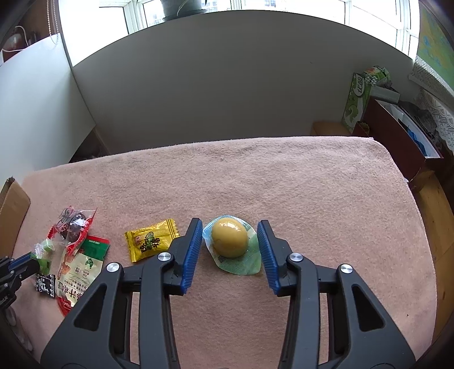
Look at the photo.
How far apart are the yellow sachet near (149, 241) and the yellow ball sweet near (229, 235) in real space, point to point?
6.5 cm
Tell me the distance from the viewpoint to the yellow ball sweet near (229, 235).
10.6 cm
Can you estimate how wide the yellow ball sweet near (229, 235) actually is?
2.3 cm
